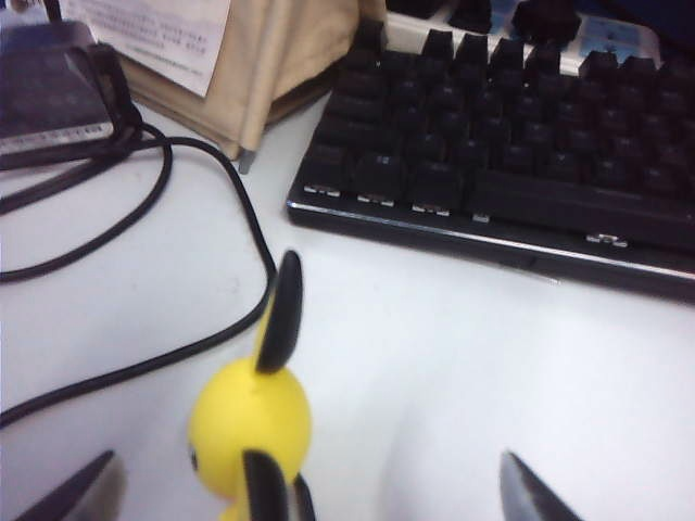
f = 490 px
the doll at x=250, y=428 horizontal side vs hand: left
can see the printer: No.
